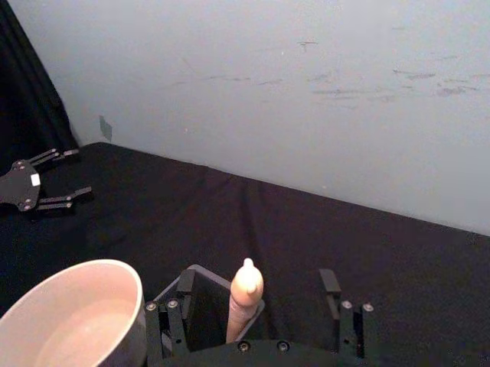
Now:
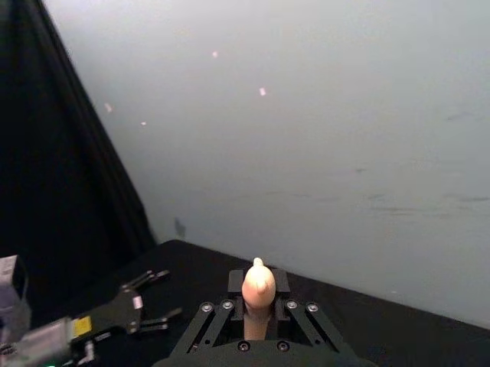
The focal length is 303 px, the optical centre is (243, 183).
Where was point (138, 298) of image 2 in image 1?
[37, 175]
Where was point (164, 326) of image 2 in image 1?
[68, 204]
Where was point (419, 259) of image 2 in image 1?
[354, 150]
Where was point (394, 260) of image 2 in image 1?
[330, 152]
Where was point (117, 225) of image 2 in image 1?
[30, 123]
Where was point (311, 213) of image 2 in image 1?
[250, 101]
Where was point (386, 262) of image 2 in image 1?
[321, 155]
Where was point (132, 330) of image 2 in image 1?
[26, 207]
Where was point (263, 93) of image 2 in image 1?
out of view
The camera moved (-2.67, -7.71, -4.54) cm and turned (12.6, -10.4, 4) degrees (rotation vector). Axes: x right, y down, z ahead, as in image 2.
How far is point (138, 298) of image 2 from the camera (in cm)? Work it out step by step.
In image 1: (37, 175)
Lens distortion: small
Corrected for the turn = (37, 175) rotated by (-12.6, 10.4, -4) degrees = (108, 252)
Disparity in y = 252 - 298 = -46 px
Pixels from centre = 252 - 183 = 69 px
Depth = (focal length · move down - pixels from centre · move ahead) / disparity = (303 · (-7.71) - 69 · (-4.54)) / (-46) = (-2336.13 - (-313.26)) / (-46) = -2022.87 / (-46) = 44.0 cm
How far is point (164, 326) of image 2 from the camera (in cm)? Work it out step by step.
In image 1: (68, 204)
Lens distortion: small
Corrected for the turn = (68, 204) rotated by (-12.6, 10.4, -4) degrees = (134, 279)
Disparity in y = 279 - 326 = -47 px
Pixels from centre = 279 - 183 = 96 px
Depth = (focal length · move down - pixels from centre · move ahead) / disparity = (303 · (-7.71) - 96 · (-4.54)) / (-47) = (-2336.13 - (-435.84)) / (-47) = -1900.29 / (-47) = 40.4 cm
